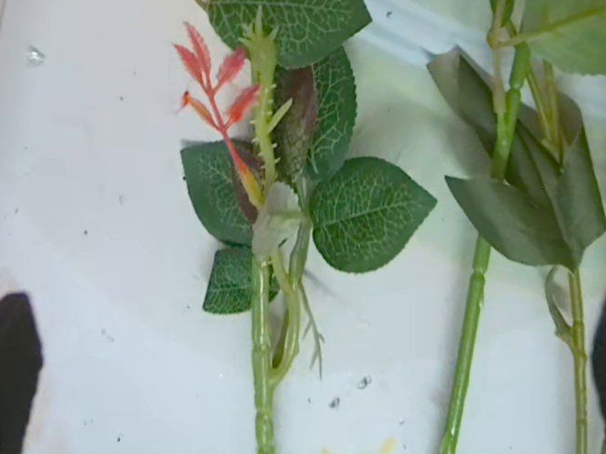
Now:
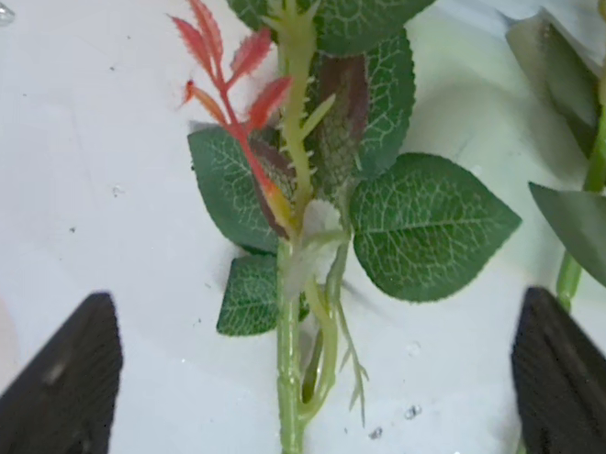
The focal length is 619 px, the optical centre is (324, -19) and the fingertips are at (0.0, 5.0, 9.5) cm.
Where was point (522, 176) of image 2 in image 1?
[441, 172]
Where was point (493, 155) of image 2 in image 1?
[422, 161]
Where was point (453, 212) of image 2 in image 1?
[386, 199]
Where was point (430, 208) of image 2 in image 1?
[370, 198]
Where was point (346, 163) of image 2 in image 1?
[302, 155]
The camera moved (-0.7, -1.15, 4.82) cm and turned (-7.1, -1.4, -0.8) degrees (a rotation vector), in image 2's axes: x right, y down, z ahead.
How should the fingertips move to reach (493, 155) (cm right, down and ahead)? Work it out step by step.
Same point in image 1: (422, 161)
Lens distortion: small
Corrected for the turn = (422, 161) rotated by (7.1, 1.4, 0.8) degrees = (433, 82)
Disparity in y = 82 - 155 = -73 px
Pixels from centre = 82 - (-19) = 101 px
Depth = (focal length * move down - pixels from centre * move ahead) / disparity = (619 * (-1.15) - 101 * 4.82) / (-73) = (-711.85 - 486.82) / (-73) = -1198.67 / (-73) = 16.4 cm
Right of the camera: about 4.5 cm
Down from the camera: about 4.3 cm
From the fingertips = (right, down, depth) - fingertips = (4.5, 4.3, 16.4) - (0.0, 5.0, 9.5) = (4.5, -0.7, 6.9) cm
Between the fingers? no
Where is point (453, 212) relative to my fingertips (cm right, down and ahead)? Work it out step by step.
Same point in image 1: (386, 199)
Lens distortion: small
Corrected for the turn = (386, 199) rotated by (7.1, 1.4, 0.8) degrees = (396, 117)
Disparity in y = 117 - 212 = -95 px
Pixels from centre = 117 - (-19) = 136 px
Depth = (focal length * move down - pixels from centre * move ahead) / disparity = (619 * (-1.15) - 136 * 4.82) / (-95) = (-711.85 - 655.52) / (-95) = -1367.37 / (-95) = 14.4 cm
Right of the camera: about 3.0 cm
Down from the camera: about 5.1 cm
From the fingertips = (right, down, depth) - fingertips = (3.0, 5.1, 14.4) - (0.0, 5.0, 9.5) = (3.0, 0.1, 4.9) cm
Between the fingers? no
